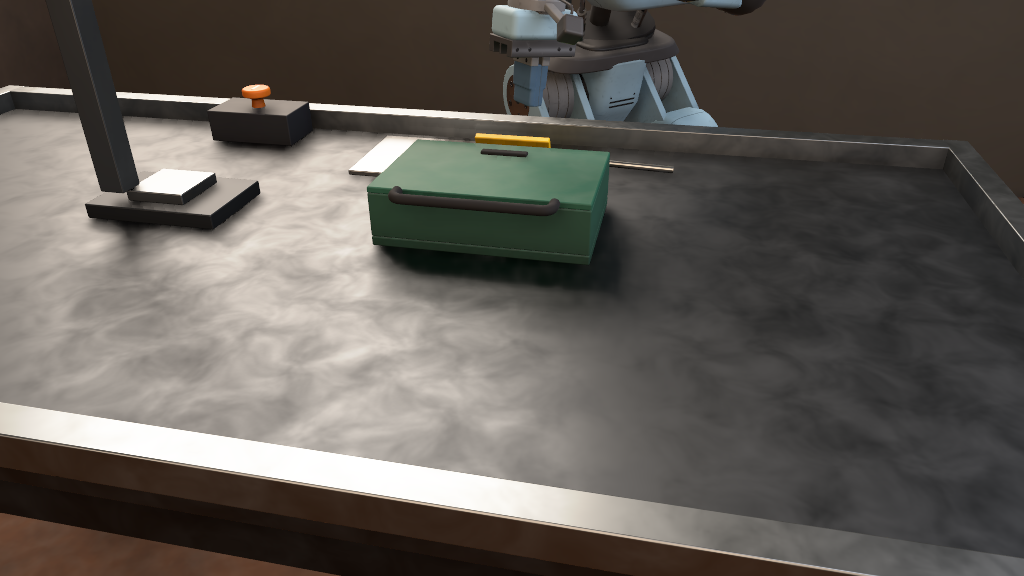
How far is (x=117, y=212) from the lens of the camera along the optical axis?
979mm

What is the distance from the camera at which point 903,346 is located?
722mm

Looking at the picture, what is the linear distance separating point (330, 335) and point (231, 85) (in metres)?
3.353

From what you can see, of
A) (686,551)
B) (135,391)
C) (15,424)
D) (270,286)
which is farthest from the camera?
(270,286)

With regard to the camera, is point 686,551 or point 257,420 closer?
point 686,551

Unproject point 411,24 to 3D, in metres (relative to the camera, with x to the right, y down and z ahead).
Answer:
(-0.441, -1.156, 3.378)

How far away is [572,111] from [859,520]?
134.1 centimetres

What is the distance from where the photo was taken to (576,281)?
837mm

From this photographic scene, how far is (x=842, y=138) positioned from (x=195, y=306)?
36.19 inches

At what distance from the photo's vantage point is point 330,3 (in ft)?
11.194

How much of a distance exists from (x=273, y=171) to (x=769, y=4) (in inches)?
99.08

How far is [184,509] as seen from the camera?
611 mm

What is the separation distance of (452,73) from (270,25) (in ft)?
2.876

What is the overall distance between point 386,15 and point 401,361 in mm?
2993

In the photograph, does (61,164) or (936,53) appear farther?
(936,53)

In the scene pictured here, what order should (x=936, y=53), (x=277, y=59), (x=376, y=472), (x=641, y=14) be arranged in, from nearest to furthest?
1. (x=376, y=472)
2. (x=641, y=14)
3. (x=936, y=53)
4. (x=277, y=59)

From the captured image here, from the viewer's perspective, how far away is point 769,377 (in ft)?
2.236

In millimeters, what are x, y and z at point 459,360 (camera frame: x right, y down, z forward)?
(-48, 67, 708)

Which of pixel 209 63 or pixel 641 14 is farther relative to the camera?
pixel 209 63

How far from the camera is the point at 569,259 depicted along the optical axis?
2.852 ft

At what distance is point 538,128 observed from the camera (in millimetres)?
1224

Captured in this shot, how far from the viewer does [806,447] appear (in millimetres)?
602

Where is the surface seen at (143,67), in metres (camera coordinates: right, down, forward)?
(-1.806, -1.080, 3.772)
